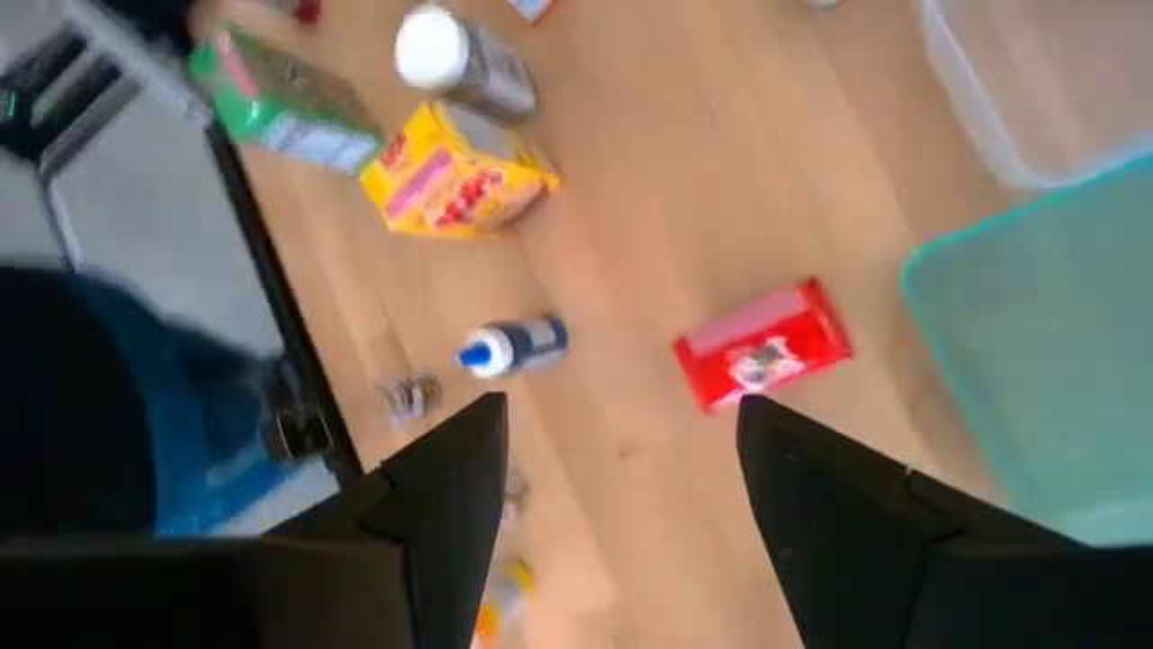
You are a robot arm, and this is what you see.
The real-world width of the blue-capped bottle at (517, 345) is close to 3 centimeters.
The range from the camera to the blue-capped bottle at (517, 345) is 37 centimeters.
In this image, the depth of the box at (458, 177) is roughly 34 centimeters.
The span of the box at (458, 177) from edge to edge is 9 centimeters.
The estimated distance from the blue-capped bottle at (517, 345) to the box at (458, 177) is 11 centimeters.
